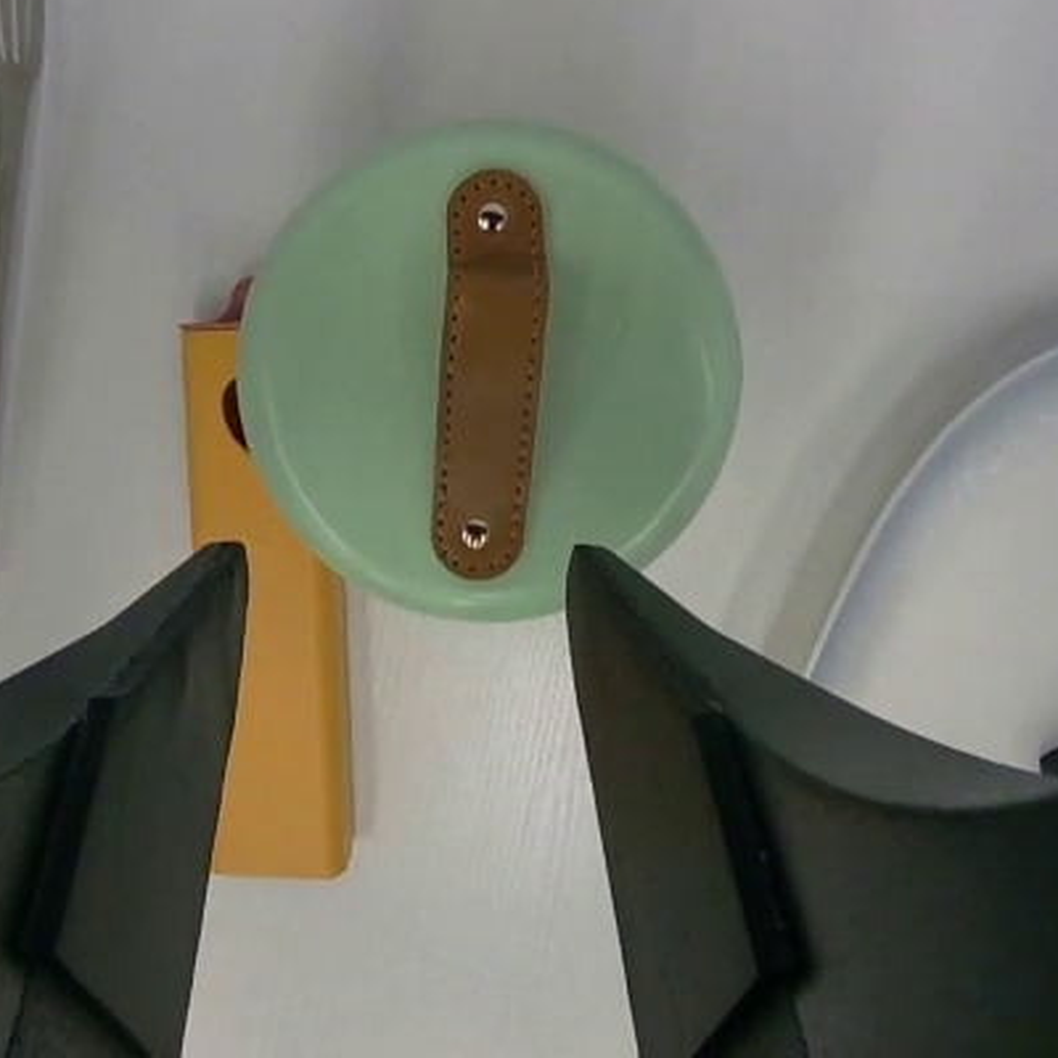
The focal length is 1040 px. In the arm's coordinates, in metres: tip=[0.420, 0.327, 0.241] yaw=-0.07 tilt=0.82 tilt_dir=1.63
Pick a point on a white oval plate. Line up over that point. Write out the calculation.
White oval plate: pixel (1048, 588)
Spot straight below the gripper: (446, 515)
Gap right in the image ≈ 0.188 m
Gap up in the image ≈ -0.046 m
Image right, in the arm's axes = (cos(yaw), sin(yaw)) = (cos(-0.07), sin(-0.07)) = (0.998, -0.070)
Image up, in the arm's axes = (-sin(yaw), cos(yaw)) = (0.070, 0.998)
Move = gap right × image right + gap up × image up = 0.188 × (0.998, -0.070) + (-0.046) × (0.070, 0.998) = (0.184, -0.059) m
New position = tip + move = (0.420, 0.327) + (0.184, -0.059) = (0.604, 0.268) m
Distance to move = √(0.184² + (-0.059)²) = 0.193 m
Lined up before moving (within 0.02 m)? 0.193 ≥ 0.02, so no
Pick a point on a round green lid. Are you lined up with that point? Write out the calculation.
Round green lid: pixel (347, 292)
Spot straight below the gripper: (446, 515)
Gap right in the image ≈ -0.020 m
Gap up in the image ≈ 0.045 m
Image right, in the arm's axes = (cos(yaw), sin(yaw)) = (cos(-0.07), sin(-0.07)) = (0.998, -0.070)
Image up, in the arm's axes = (-sin(yaw), cos(yaw)) = (0.070, 0.998)
Move = gap right × image right + gap up × image up = -0.020 × (0.998, -0.070) + 0.045 × (0.070, 0.998) = (-0.017, 0.046) m
New position = tip + move = (0.420, 0.327) + (-0.017, 0.046) = (0.403, 0.373) m
Distance to move = √((-0.017)² + 0.046²) = 0.049 m
Lined up (within 0.02 m)? 0.049 ≥ 0.02, so no
